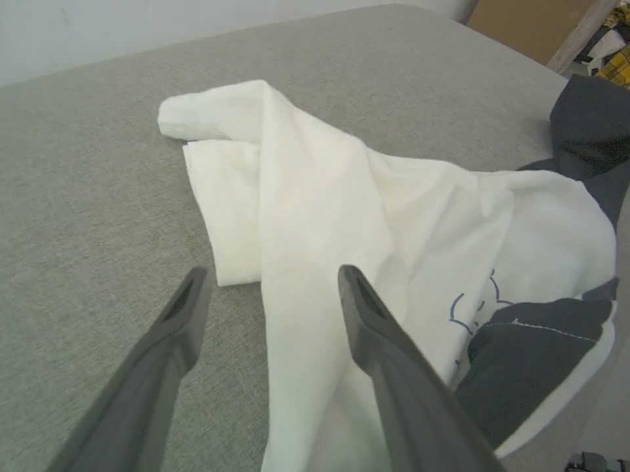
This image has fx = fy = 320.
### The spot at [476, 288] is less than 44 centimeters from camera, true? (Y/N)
Y

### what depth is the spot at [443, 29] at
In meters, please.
approximately 0.510 meters

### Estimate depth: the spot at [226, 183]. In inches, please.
approximately 7.5 inches

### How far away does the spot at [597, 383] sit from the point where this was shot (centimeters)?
approximately 21.0 centimeters

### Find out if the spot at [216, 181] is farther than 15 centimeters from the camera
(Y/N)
Y

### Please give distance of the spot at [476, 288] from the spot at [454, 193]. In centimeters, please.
approximately 5.9 centimeters

